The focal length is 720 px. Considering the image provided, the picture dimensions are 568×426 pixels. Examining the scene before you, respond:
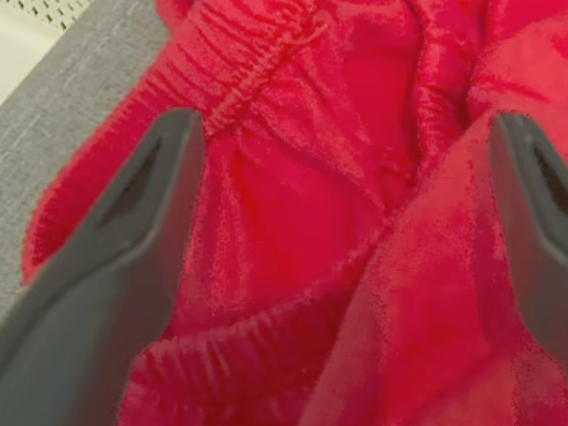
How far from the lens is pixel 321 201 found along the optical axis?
0.134 meters

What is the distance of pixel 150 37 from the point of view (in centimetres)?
17.0

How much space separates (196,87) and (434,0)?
5.0cm

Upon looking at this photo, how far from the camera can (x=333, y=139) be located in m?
0.135

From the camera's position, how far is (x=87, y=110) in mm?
169

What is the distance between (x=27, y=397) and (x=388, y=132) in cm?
8.5

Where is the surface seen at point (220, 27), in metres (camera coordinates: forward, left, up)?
(0.137, 0.012, 0.036)

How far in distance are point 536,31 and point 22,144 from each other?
0.386ft

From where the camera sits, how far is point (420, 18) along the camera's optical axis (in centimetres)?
13.5

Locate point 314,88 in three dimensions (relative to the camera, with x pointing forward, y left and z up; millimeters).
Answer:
(137, -6, 24)

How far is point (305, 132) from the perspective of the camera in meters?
0.136

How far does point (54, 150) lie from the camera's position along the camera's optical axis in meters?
0.168

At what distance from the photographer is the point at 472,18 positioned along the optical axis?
0.136 meters

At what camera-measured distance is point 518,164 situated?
0.094 meters

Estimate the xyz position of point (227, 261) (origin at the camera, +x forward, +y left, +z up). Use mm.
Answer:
(134, 10, -8)
